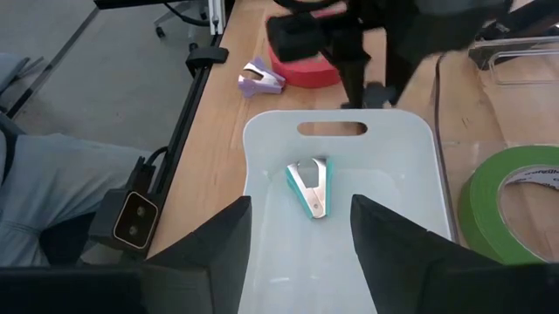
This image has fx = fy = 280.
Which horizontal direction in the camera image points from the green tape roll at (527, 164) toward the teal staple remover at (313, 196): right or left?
Left
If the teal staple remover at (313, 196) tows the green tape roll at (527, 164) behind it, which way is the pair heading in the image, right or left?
Left
